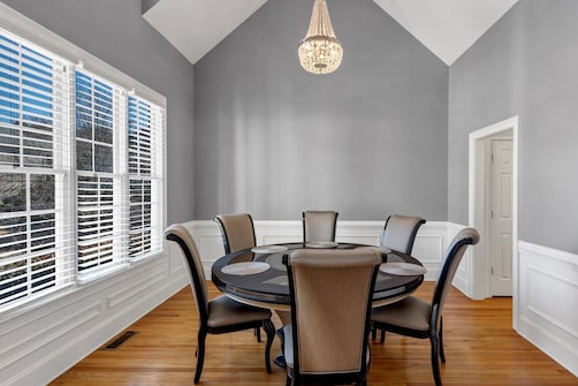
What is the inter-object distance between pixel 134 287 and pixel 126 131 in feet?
4.91

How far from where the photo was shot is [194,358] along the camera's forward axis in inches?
106

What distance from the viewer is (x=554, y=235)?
255 centimetres

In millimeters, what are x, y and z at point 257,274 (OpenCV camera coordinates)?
(-192, 512, 2181)

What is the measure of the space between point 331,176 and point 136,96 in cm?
256

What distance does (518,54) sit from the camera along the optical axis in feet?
9.76

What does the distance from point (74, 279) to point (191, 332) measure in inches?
42.3

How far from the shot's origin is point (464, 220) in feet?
13.5

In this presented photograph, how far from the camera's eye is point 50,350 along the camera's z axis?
2.45 m

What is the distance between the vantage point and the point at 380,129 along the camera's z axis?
4687mm

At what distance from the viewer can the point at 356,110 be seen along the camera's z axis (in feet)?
15.5

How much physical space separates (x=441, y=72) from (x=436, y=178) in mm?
1483

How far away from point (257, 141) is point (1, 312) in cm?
331

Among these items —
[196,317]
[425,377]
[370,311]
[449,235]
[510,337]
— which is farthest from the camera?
[449,235]

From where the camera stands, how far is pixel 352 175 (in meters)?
4.74

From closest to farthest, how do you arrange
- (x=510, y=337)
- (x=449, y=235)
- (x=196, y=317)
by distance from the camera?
1. (x=510, y=337)
2. (x=196, y=317)
3. (x=449, y=235)

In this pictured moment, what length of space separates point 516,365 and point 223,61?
4720 millimetres

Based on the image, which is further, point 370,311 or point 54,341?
point 54,341

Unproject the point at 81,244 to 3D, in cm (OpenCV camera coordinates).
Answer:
(-156, 39, 274)

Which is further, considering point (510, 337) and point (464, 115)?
point (464, 115)

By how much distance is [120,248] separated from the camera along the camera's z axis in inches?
129

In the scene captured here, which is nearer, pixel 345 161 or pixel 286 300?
pixel 286 300

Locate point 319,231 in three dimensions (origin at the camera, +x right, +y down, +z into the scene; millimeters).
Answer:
(349, 420, 3797)
